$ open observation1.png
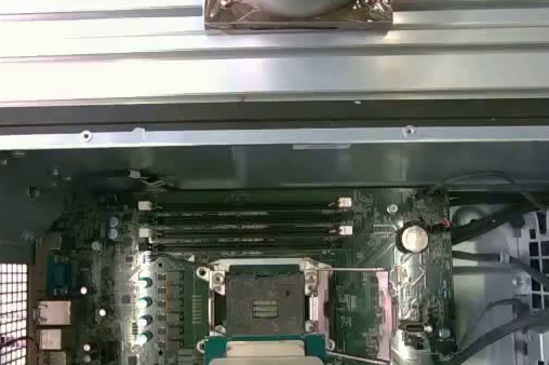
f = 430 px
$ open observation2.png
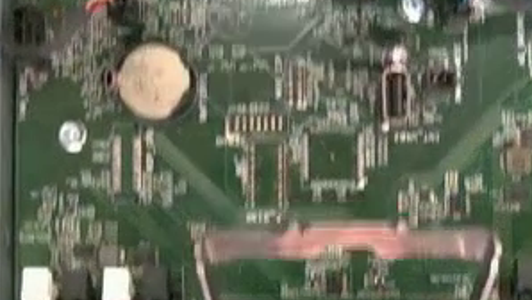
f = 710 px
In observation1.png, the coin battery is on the right.
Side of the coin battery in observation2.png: left.
